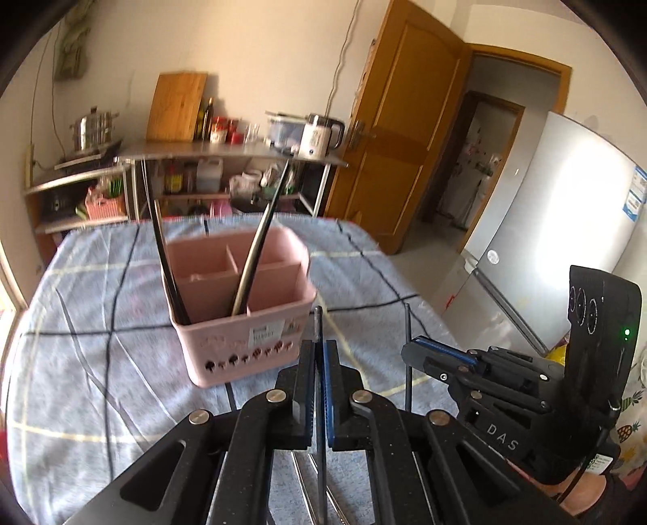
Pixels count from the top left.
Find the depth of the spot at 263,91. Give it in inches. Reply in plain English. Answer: The depth of the spot at 263,91 is 45.6 inches.
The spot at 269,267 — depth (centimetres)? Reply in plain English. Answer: Relative to the camera, the spot at 269,267 sits at a depth of 25.6 centimetres.
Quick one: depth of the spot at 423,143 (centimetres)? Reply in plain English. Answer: From the viewpoint of this photo, the spot at 423,143 is 142.3 centimetres away.
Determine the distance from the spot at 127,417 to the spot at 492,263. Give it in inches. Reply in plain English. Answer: A straight line from the spot at 127,417 to the spot at 492,263 would be 44.3 inches long.
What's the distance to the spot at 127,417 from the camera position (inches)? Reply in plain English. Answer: The spot at 127,417 sits 7.2 inches from the camera.
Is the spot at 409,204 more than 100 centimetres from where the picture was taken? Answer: Yes.
